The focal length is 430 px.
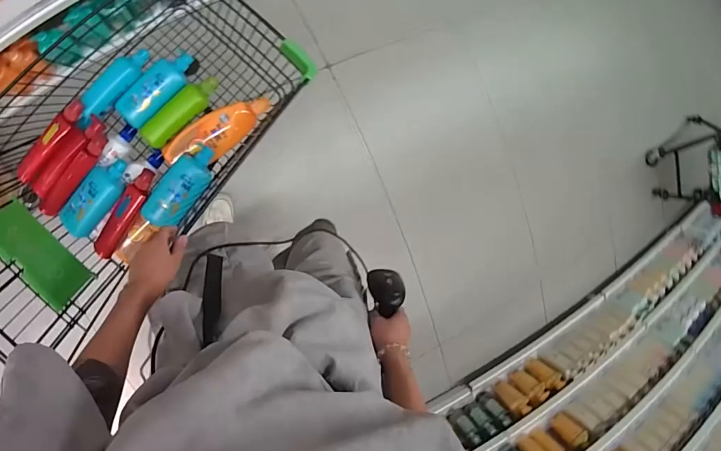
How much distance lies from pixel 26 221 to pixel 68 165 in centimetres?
15.8

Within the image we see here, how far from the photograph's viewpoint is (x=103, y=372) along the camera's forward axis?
36.4 cm

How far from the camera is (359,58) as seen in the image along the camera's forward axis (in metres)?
1.559

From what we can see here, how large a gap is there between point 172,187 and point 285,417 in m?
0.667

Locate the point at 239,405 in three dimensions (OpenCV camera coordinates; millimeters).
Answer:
(-92, 144, 312)

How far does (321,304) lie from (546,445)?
4.618 ft

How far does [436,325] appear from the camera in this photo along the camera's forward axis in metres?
1.789

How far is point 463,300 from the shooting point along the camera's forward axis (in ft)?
5.940

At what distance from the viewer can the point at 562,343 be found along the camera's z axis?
179.6 centimetres

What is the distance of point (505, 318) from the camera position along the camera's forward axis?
1886mm

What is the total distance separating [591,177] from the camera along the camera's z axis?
6.485 feet

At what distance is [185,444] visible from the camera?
232mm

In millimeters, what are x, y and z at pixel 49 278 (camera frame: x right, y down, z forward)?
(-609, 93, 684)

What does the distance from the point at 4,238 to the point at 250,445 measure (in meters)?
0.721

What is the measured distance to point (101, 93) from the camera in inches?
31.56

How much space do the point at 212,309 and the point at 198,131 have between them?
53.3 centimetres

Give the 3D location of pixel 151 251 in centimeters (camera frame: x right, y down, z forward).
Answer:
(-30.5, 3.4, 57.7)
